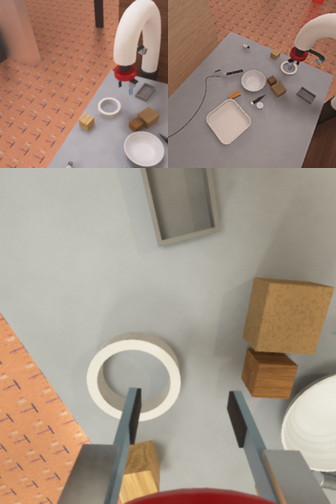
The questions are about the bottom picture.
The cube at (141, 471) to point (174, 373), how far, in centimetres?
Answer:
It comes to 11.9 centimetres.
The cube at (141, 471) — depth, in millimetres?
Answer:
I'd say 264 millimetres.
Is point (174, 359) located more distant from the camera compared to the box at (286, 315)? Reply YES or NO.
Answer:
YES
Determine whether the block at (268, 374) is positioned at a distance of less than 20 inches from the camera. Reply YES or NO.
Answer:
YES
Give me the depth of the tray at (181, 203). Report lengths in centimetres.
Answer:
Somewhere near 21.1 centimetres.
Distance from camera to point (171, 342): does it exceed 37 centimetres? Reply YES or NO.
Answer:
NO
